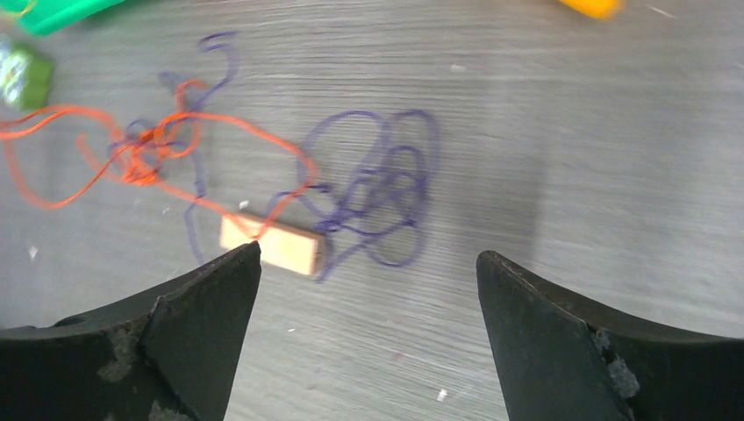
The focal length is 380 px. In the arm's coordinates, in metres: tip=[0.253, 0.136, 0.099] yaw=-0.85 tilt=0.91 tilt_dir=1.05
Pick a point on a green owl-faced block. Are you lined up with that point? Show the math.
Green owl-faced block: at (26, 69)
Going straight down, the gripper lands at: (424, 234)
Gap right in the picture ≈ -0.355 m
Gap up in the picture ≈ 0.136 m
Picture right, in the arm's axes = (cos(yaw), sin(yaw)) = (cos(-0.85), sin(-0.85)) = (0.660, -0.751)
Picture up, in the arm's axes = (-sin(yaw), cos(yaw)) = (0.751, 0.660)
Move = gap right × picture right + gap up × picture up = -0.355 × (0.660, -0.751) + 0.136 × (0.751, 0.660) = (-0.132, 0.356) m
New position = tip + move = (0.253, 0.136) + (-0.132, 0.356) = (0.121, 0.492) m
Length of the move = √((-0.132)² + 0.356²) = 0.380 m
Lined up (within 0.02 m)? 0.380 ≥ 0.02, so no
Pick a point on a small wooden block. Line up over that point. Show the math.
Small wooden block: at (290, 245)
Going straight down, the gripper lands at: (424, 234)
Gap right in the picture ≈ -0.084 m
Gap up in the picture ≈ -0.008 m
Picture right, in the arm's axes = (cos(yaw), sin(yaw)) = (cos(-0.85), sin(-0.85)) = (0.660, -0.751)
Picture up, in the arm's axes = (-sin(yaw), cos(yaw)) = (0.751, 0.660)
Move = gap right × picture right + gap up × picture up = -0.084 × (0.660, -0.751) + (-0.008) × (0.751, 0.660) = (-0.061, 0.058) m
New position = tip + move = (0.253, 0.136) + (-0.061, 0.058) = (0.192, 0.194) m
Length of the move = √((-0.061)² + 0.058²) = 0.084 m
Lined up before moving (within 0.02 m)? 0.084 ≥ 0.02, so no
